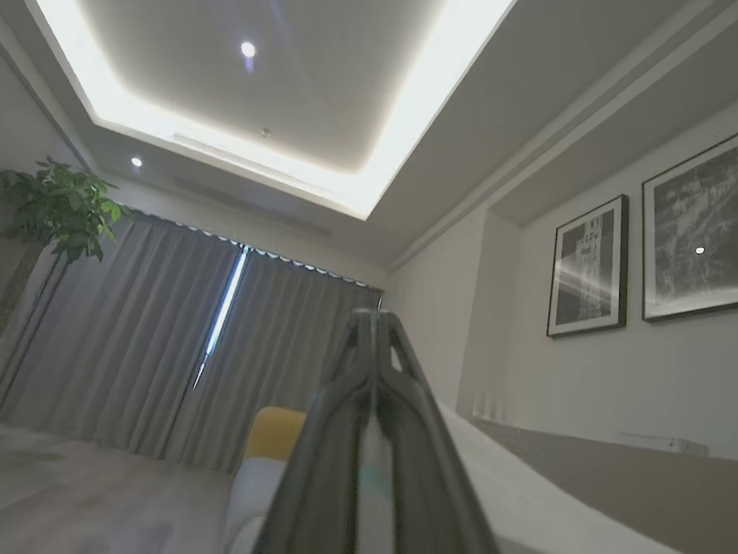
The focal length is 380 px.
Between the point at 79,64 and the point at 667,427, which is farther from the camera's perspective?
the point at 79,64

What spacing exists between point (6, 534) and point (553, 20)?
9.763 feet

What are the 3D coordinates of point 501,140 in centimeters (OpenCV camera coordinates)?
(75.7, -77.7, 216.8)

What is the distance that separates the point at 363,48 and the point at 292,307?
2444 millimetres

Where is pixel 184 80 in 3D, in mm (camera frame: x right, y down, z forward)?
(-1138, -1216, 2352)

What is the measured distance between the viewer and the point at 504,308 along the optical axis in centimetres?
217.8

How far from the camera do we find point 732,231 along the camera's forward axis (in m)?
1.170

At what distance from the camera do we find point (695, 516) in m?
0.805

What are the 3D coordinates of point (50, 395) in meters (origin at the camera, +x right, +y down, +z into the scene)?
(-2.573, 0.952, 2.923)

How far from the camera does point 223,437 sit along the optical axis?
322.0 cm

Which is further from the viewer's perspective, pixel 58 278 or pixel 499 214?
pixel 58 278

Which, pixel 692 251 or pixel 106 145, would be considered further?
pixel 106 145

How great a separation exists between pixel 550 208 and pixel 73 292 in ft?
12.423

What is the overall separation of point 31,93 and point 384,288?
3171mm

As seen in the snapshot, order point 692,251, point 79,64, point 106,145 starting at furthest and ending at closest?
point 106,145, point 79,64, point 692,251

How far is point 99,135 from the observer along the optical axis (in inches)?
119.58

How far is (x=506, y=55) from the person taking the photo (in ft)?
5.638

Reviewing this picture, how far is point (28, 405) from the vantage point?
285.1 cm

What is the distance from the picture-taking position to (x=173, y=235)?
3.593 metres

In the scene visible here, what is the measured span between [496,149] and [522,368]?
4.158 feet

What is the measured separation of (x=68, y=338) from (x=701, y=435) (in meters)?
4.059

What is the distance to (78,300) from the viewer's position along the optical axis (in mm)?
3191

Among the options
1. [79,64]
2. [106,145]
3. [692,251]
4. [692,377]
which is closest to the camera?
[692,377]
